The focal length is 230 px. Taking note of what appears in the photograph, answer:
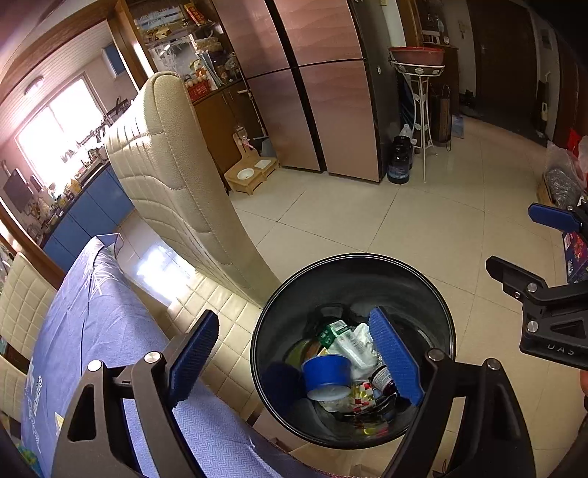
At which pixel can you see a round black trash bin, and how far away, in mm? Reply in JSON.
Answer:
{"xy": [368, 283], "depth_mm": 292}

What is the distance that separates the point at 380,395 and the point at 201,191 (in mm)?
419

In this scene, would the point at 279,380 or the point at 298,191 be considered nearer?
the point at 279,380

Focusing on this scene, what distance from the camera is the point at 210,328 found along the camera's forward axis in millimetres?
96

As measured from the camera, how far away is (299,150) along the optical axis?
4.915 feet

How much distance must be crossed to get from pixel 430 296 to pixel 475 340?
31.74 inches

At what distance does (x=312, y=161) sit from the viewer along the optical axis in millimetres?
1529

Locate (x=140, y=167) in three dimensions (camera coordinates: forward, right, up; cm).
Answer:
(28.8, -25.1, 13.5)

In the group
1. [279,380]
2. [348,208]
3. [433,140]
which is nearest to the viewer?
[279,380]

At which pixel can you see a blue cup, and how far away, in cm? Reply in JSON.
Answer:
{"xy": [327, 371], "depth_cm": 30.2}

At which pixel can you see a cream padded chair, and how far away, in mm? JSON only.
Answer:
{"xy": [176, 176], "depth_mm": 199}

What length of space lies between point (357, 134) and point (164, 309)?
1.26m

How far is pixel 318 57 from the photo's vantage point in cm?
83.5

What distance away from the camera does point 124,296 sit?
28.1 centimetres

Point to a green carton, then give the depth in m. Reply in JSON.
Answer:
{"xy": [329, 331], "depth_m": 0.372}

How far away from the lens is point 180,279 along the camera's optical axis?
4.590 feet

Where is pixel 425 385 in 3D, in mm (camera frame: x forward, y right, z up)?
(57, 45, -46)

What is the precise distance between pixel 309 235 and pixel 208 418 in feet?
3.71

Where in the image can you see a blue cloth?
(103, 324)

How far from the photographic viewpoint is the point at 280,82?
108.0 centimetres

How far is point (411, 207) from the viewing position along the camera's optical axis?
1164 mm

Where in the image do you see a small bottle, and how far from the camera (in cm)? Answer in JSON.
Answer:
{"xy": [382, 379], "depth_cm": 31.8}

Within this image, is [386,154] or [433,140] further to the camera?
[433,140]
